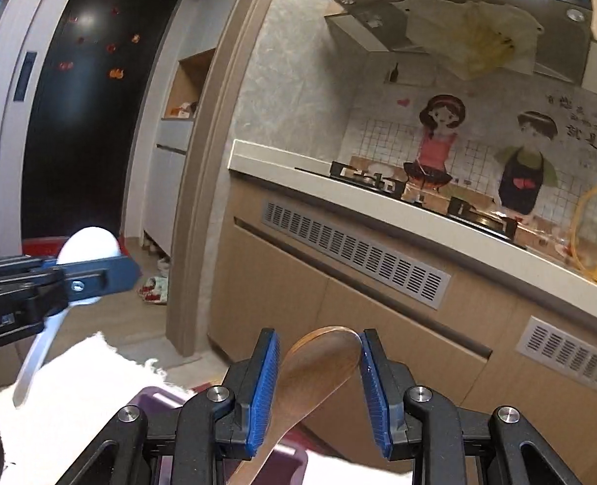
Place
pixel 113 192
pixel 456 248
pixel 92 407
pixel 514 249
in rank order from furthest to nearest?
pixel 113 192, pixel 456 248, pixel 514 249, pixel 92 407

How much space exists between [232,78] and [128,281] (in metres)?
0.939

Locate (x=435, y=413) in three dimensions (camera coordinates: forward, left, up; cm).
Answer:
(6.8, -3.7, -4.7)

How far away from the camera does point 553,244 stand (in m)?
0.777

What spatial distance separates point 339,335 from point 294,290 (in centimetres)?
74.9

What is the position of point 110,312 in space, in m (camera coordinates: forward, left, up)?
(1.272, 0.944, -0.336)

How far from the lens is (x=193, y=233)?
3.350 feet

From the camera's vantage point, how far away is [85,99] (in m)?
1.599

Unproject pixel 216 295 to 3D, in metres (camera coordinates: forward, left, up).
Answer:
(1.149, 0.325, -0.206)

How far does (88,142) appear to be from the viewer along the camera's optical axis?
173.9cm

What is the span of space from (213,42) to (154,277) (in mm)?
1433

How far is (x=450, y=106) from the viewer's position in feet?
3.421

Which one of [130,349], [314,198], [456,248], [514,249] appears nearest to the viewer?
[514,249]

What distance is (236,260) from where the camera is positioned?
104.1 cm

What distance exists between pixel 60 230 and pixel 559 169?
2.950m

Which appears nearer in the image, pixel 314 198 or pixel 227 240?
pixel 314 198

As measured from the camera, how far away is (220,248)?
3.654 ft

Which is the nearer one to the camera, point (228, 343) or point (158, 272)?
point (228, 343)

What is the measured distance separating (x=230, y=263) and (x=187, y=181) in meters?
0.335

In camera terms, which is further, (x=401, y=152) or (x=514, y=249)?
(x=401, y=152)

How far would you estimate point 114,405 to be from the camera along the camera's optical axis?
327 mm

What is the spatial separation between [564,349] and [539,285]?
15.3cm

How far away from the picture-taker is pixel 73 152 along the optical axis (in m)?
1.689
